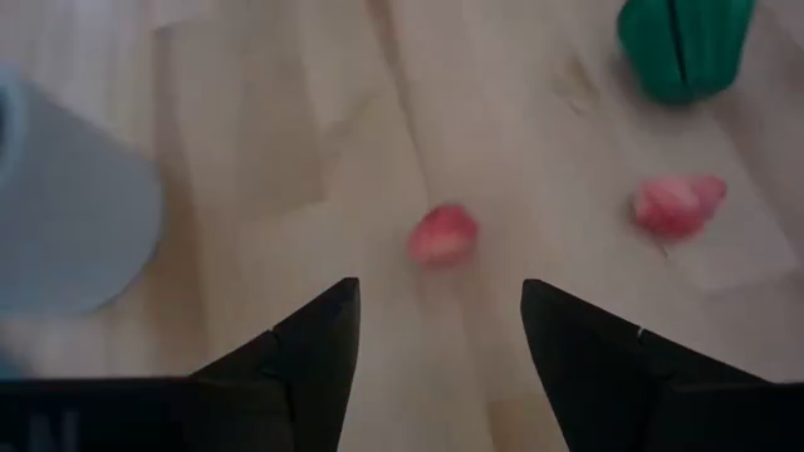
- Is the larger red fruit near (442, 240) less than 3 cm from the gripper's fingertips? Return a boolean.
- false
- how should the end effector move to reach the green toy vegetable, relative to itself
Give it in cm. No need to be exact. Tell me briefly.
- Looks like 10 cm to the right, 7 cm up and 9 cm forward.
